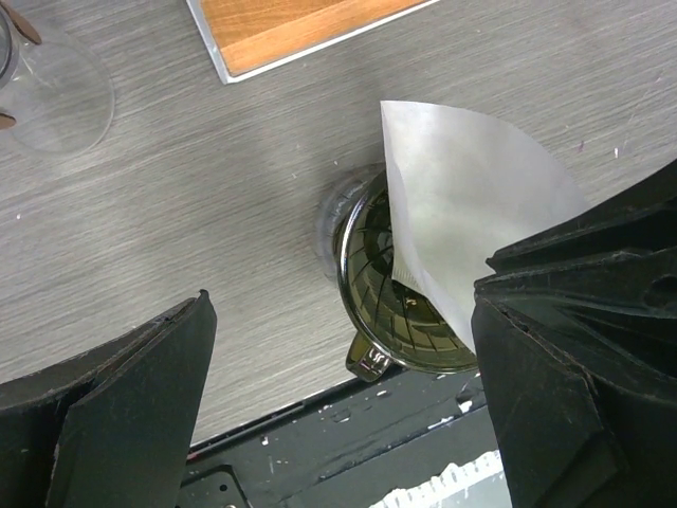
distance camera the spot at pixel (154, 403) 4.1 inches.
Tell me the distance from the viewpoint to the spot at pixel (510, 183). 6.9 inches.
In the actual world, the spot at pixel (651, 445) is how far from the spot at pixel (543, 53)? 15.5 inches.
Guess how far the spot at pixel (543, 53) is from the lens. 14.9 inches.
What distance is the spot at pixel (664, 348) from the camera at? 4.9 inches.
